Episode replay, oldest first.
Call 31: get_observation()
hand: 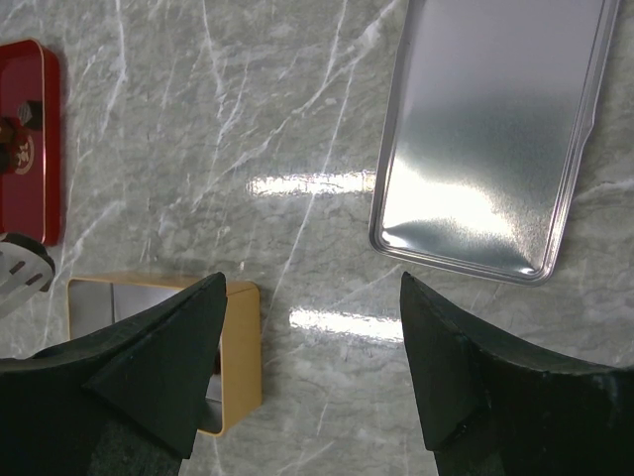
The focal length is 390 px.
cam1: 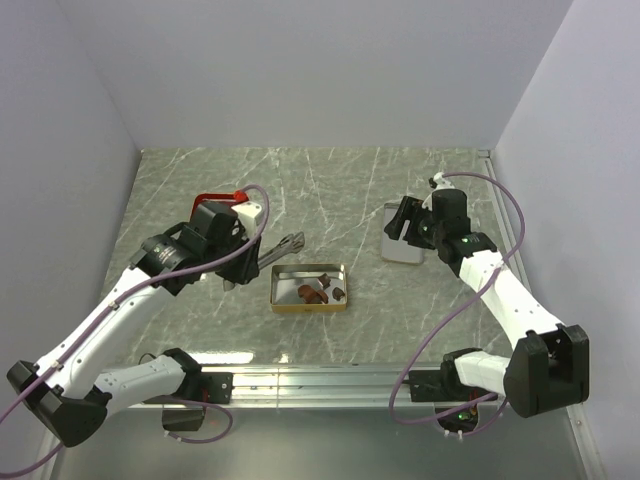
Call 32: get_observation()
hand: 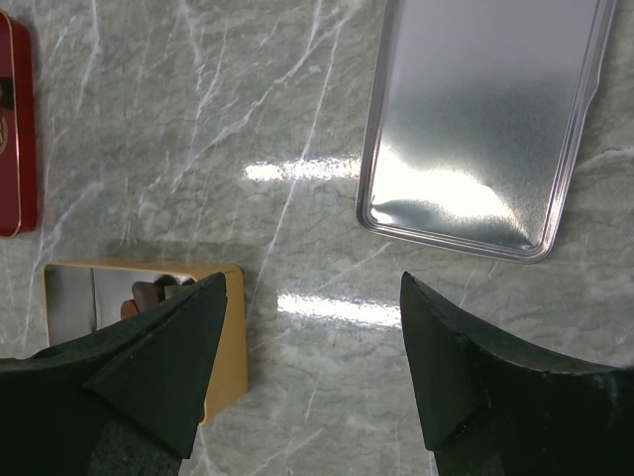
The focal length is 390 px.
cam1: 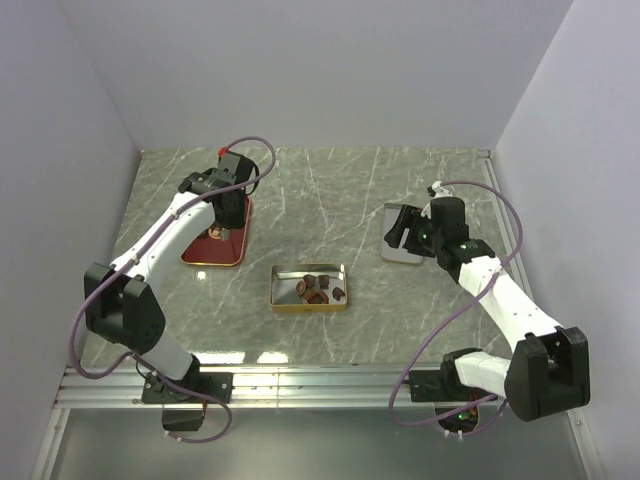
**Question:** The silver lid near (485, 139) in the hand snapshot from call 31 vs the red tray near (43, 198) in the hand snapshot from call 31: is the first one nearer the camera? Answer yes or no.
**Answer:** Yes

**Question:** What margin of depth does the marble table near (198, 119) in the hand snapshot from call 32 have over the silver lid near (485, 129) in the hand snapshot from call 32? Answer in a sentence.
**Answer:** The gap is 9.2 cm.

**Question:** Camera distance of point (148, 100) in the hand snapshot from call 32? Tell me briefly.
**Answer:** About 34.7 cm from the camera.

